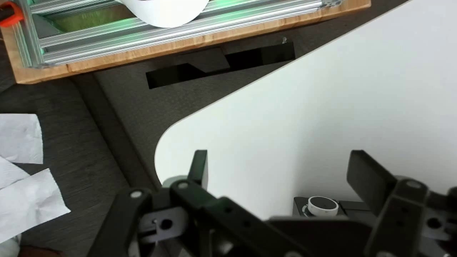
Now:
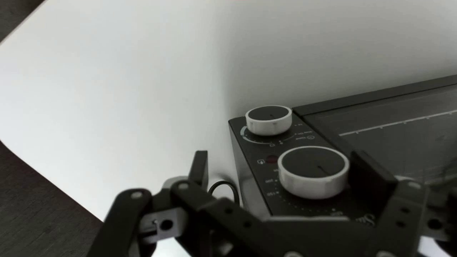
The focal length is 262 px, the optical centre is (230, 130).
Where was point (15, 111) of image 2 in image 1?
[170, 157]
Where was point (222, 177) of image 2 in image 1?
hidden
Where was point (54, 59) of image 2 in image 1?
[202, 135]
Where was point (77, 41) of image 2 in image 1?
[217, 128]
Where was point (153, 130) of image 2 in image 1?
[242, 189]
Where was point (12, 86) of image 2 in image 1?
[174, 144]
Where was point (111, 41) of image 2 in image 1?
[236, 132]
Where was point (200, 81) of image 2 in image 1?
[281, 166]
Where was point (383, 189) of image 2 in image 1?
on the gripper
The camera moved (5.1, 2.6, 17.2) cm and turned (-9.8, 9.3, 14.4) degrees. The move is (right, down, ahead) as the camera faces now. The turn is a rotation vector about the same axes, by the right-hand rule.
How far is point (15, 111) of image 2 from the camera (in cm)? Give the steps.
Same point in image 1: (170, 157)
Lens distortion: small
Corrected for the turn = (170, 157) rotated by (9.8, -9.3, -14.4) degrees = (128, 133)
Shift in x = 128 − 15 = 113 px
Pixels from centre = 128 − 230 = -102 px
Depth = (focal length × move right − pixels from centre × move ahead) ÷ shift = (262 × 5.1 − (-102) × 17.2) ÷ 113 = (1336.2 − (-1754.4)) ÷ 113 = 3090.6 ÷ 113 = 27.4 cm
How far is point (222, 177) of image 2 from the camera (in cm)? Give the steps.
Same point in image 1: hidden, so can't triangulate
Estimated depth ≈ 33.7 cm
